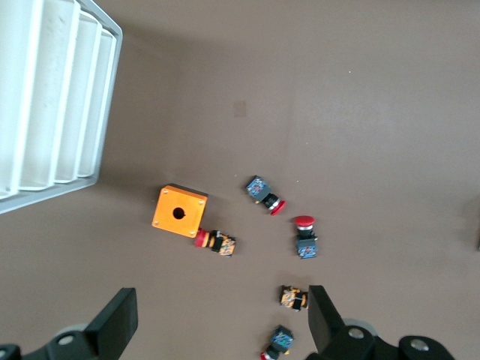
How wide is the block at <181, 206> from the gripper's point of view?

8.0 cm

